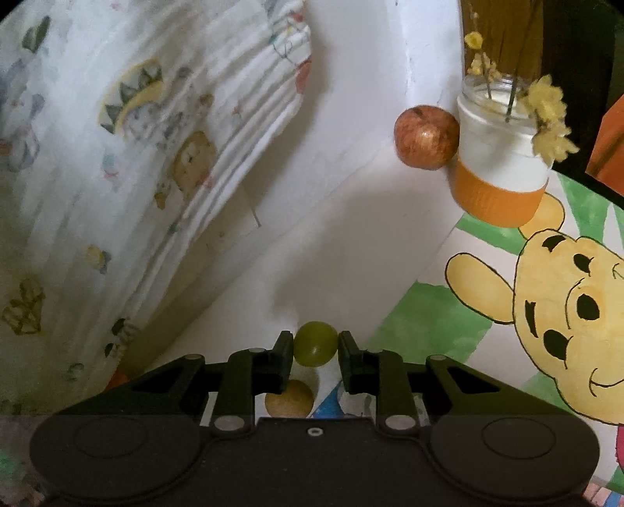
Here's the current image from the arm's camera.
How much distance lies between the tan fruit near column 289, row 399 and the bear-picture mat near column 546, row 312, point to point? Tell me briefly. Approximately 17.9 cm.
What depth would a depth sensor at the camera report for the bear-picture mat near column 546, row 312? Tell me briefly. 15.4 cm or so.
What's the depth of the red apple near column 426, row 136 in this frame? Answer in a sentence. The camera is 22.0 cm from the red apple near column 426, row 136.
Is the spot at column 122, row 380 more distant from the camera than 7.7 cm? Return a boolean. True
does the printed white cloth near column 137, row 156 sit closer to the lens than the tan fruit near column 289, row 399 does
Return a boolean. True
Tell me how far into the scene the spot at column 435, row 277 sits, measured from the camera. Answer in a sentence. The spot at column 435, row 277 sits about 19.3 cm away.
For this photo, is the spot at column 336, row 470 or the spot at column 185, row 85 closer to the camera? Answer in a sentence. The closer one is the spot at column 336, row 470.
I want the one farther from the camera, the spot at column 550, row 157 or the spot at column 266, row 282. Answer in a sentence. The spot at column 266, row 282 is more distant.
